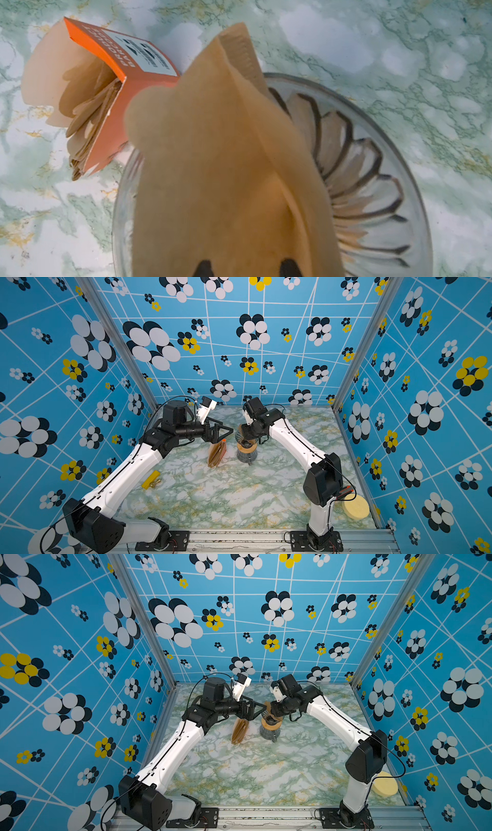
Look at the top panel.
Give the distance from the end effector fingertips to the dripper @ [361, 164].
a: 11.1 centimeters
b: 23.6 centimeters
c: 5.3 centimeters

c

